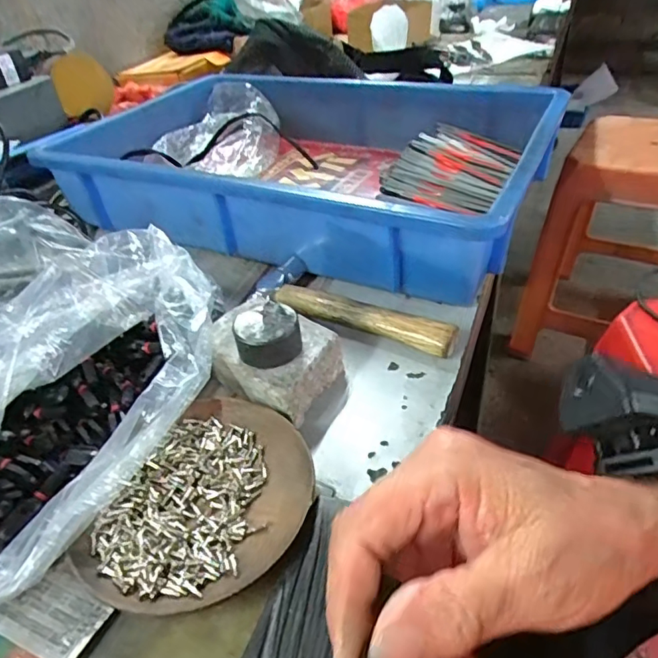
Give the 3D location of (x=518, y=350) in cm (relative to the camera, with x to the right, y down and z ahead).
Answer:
(49.1, 5.5, 136.9)

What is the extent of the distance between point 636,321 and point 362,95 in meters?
0.385

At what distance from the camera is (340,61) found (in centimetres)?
66.2

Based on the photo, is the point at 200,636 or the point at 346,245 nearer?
the point at 200,636

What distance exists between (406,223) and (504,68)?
682 millimetres

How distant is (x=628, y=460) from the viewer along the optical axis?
0.207 m

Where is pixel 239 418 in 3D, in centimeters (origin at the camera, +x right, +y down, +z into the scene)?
(-5.0, 5.0, 29.5)

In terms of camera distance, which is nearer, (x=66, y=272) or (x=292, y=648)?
(x=292, y=648)

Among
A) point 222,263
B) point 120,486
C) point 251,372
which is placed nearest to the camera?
point 120,486

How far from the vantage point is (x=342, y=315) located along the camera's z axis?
363 mm

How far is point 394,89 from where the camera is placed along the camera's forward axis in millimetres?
565

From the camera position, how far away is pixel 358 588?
162mm

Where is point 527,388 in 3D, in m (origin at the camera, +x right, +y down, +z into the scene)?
(0.449, 0.136, 1.198)

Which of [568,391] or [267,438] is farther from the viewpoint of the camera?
[267,438]

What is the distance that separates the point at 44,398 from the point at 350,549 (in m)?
0.235

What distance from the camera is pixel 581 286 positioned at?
151.7 centimetres

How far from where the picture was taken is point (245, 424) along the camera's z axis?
29.2 centimetres

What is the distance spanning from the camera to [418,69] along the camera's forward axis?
770mm

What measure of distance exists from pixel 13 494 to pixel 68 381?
0.070 meters

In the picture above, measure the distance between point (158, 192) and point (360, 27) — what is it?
29.79 inches

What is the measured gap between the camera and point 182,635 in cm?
21.9

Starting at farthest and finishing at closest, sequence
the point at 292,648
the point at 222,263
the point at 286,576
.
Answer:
the point at 222,263, the point at 286,576, the point at 292,648

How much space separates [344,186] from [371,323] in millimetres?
246
